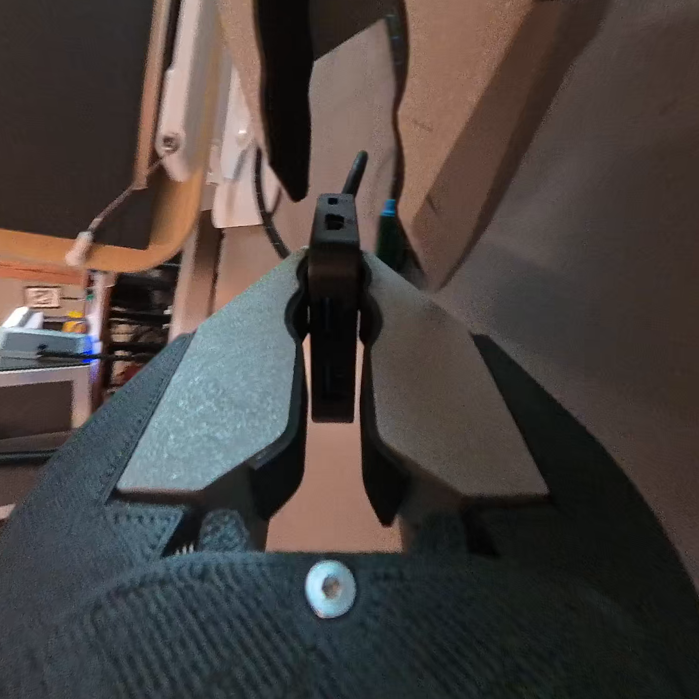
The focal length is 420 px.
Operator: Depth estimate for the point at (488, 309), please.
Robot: Around 16.0 cm
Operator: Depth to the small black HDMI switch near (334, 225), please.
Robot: Around 12.1 cm
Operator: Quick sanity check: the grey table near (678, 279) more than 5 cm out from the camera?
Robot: Yep
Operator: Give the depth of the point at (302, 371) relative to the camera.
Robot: Around 8.6 cm
